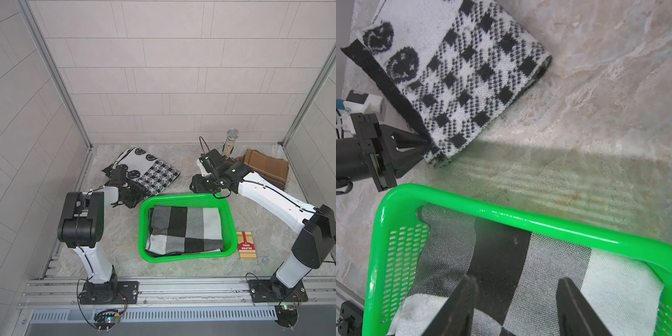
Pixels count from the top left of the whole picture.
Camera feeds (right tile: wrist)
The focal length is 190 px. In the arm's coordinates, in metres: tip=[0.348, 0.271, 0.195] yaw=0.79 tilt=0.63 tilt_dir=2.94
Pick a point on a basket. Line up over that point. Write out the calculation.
Basket: pixel (574, 230)
Going straight down, the gripper lands at: (553, 237)
Offset right in the image ≈ 0.020 m
Offset up in the image ≈ 0.007 m
Image right, in the arm's axes = (cos(yaw), sin(yaw)) = (cos(0.79), sin(0.79)) = (0.704, 0.710)
Image up, in the arm's axes = (-sin(yaw), cos(yaw)) = (-0.710, 0.704)
Move = offset right · image right + offset up · image up = 0.020 · (0.704, 0.710) + 0.007 · (-0.710, 0.704) = (0.009, 0.019) m
Goal = tip + move = (0.348, 0.271) + (0.009, 0.019) = (0.357, 0.290) m
Distance to move = √(0.009² + 0.019²) = 0.021 m
Lined up to begin with (within 0.02 m)? 0.021 ≥ 0.02, so no
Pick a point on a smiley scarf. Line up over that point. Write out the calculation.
Smiley scarf: pixel (470, 78)
Going straight down, the gripper lands at: (553, 237)
Offset right in the image ≈ -0.147 m
Offset up in the image ≈ 0.202 m
Image right, in the arm's axes = (cos(yaw), sin(yaw)) = (cos(0.79), sin(0.79)) = (0.704, 0.710)
Image up, in the arm's axes = (-sin(yaw), cos(yaw)) = (-0.710, 0.704)
Move = offset right · image right + offset up · image up = -0.147 · (0.704, 0.710) + 0.202 · (-0.710, 0.704) = (-0.247, 0.038) m
Goal = tip + move = (0.348, 0.271) + (-0.247, 0.038) = (0.101, 0.309) m
Distance to move = √((-0.247)² + 0.038²) = 0.250 m
Lined up to begin with (within 0.02 m)? 0.250 ≥ 0.02, so no
